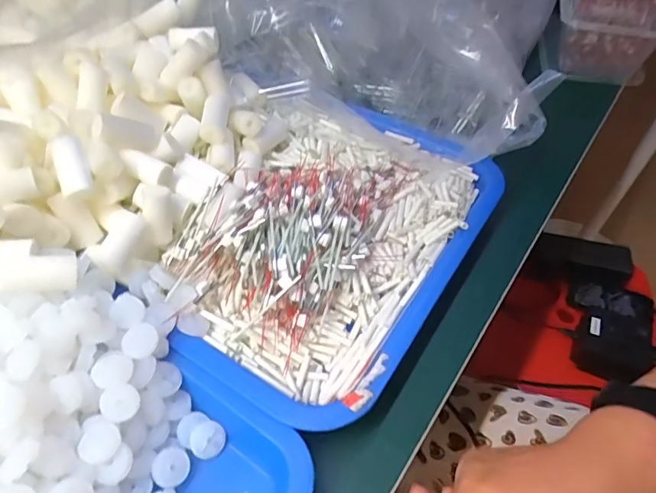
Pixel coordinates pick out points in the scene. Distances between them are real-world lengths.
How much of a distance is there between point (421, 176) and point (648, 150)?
95.1 centimetres

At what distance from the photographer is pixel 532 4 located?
62.0 centimetres

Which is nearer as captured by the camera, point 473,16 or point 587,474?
point 587,474

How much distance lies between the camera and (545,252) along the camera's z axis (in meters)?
0.681

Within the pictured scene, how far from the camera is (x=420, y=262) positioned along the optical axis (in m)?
0.373

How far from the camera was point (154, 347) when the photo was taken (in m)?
0.292

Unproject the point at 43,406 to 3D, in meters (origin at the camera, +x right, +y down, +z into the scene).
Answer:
(-0.151, 0.085, 0.254)

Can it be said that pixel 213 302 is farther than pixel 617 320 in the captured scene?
No

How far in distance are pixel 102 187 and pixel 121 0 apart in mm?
206

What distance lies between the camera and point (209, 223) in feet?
1.187

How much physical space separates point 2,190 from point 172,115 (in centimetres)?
14.6

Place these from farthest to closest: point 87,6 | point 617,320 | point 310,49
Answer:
point 617,320 > point 310,49 > point 87,6

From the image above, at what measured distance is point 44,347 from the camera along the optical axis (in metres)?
0.260

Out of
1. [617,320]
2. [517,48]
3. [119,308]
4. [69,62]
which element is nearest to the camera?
[119,308]

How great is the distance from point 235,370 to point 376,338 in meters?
0.100

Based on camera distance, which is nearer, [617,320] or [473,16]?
[473,16]

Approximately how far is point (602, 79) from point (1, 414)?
63.7 cm

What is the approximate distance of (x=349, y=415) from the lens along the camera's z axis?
28.5 cm

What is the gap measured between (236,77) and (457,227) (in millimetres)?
249

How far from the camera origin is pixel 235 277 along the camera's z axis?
34.9cm

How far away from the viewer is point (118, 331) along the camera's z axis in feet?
0.966

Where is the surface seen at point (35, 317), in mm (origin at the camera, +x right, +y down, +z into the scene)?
(-165, 40, 270)

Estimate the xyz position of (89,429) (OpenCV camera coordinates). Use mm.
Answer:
(-130, 100, 262)
